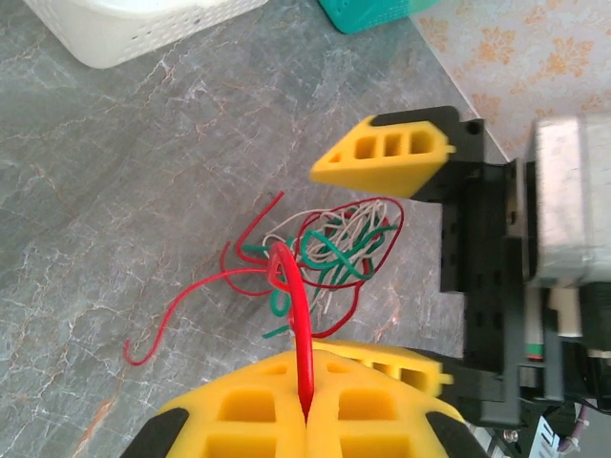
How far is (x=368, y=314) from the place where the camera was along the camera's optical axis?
32.0 centimetres

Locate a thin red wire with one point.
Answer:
[304, 315]

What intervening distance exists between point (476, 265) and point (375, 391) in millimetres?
110

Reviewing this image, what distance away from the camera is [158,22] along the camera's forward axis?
0.216m

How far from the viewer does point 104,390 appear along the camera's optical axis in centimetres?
20.9

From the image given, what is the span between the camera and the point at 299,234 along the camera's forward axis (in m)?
0.306

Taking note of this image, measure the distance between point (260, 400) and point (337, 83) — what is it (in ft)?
1.201

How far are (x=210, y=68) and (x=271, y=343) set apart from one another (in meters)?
0.226

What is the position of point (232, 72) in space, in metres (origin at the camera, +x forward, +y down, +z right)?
(0.320, -0.135, -0.059)

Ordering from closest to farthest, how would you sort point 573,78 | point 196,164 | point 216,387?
point 216,387 → point 196,164 → point 573,78

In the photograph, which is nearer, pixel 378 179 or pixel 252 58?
pixel 378 179

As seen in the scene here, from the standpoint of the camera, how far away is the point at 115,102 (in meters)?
0.260

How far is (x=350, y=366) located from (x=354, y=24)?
0.404 metres

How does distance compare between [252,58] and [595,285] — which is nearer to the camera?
[595,285]

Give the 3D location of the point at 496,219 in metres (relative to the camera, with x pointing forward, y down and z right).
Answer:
(0.163, -0.004, 0.086)

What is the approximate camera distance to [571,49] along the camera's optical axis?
48.5 centimetres

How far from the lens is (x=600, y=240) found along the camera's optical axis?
0.274 ft

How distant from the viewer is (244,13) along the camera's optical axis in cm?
34.6
